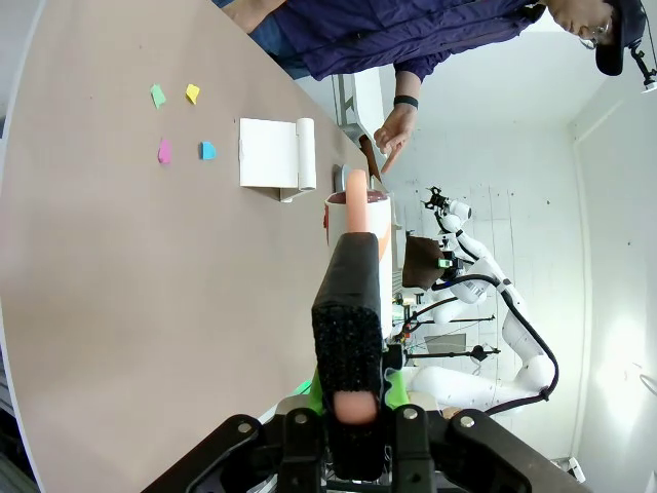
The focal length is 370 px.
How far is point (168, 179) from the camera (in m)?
0.369
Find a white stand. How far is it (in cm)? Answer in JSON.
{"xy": [277, 149], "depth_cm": 52.6}
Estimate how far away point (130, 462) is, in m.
0.274
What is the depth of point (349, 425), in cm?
10.2
